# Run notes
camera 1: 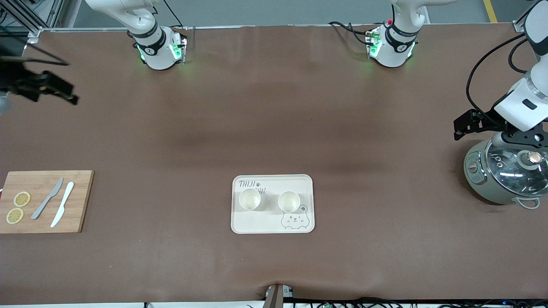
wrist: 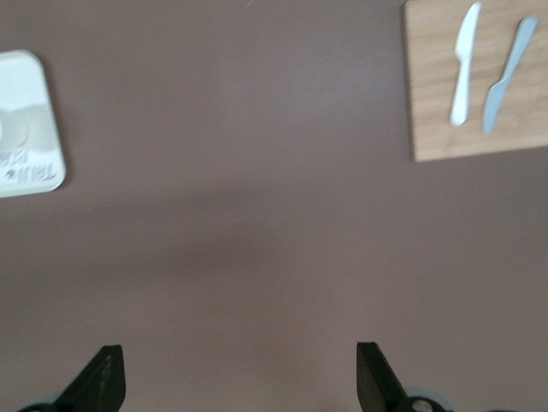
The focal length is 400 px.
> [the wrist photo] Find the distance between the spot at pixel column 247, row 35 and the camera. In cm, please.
60.1
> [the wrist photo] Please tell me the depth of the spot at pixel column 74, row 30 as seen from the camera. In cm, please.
60.3
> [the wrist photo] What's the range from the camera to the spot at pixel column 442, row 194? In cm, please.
64.1
